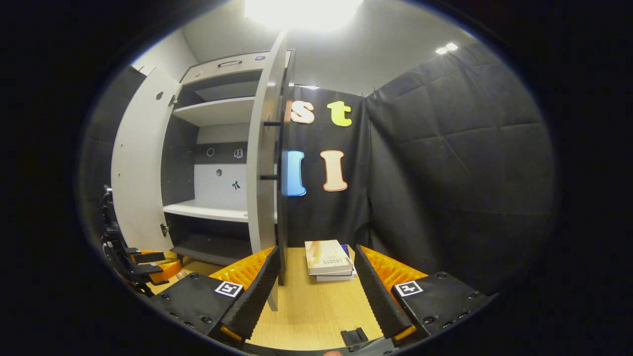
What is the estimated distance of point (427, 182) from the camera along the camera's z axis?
0.682 meters

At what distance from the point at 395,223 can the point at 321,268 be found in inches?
21.71

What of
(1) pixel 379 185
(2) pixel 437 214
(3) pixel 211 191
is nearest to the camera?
(2) pixel 437 214

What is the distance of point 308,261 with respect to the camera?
612 millimetres

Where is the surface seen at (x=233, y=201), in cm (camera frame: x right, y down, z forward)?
(-43.4, 12.2, 73.5)

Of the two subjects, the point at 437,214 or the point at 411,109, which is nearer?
the point at 437,214

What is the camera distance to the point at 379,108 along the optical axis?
1.030 metres

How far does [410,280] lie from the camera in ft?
0.242

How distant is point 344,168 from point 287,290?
0.936 meters

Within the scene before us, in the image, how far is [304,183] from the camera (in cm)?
102.1

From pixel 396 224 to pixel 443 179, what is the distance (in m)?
0.418

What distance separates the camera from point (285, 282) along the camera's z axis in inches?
23.34

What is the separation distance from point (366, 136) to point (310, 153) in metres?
0.485

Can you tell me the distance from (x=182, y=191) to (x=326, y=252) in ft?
2.599

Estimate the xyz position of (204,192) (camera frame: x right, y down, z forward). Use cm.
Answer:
(-60.7, 6.9, 69.8)

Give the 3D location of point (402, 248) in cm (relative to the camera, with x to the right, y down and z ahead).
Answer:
(50.9, 45.3, 76.1)

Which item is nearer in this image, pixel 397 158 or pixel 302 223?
pixel 397 158

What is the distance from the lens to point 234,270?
9.0 cm

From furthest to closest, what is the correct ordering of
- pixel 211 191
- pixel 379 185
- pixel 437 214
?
pixel 379 185
pixel 211 191
pixel 437 214

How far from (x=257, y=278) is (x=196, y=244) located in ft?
2.335

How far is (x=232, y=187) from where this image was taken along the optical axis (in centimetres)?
73.1

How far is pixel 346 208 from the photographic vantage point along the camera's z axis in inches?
44.01

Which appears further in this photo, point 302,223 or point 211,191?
point 302,223
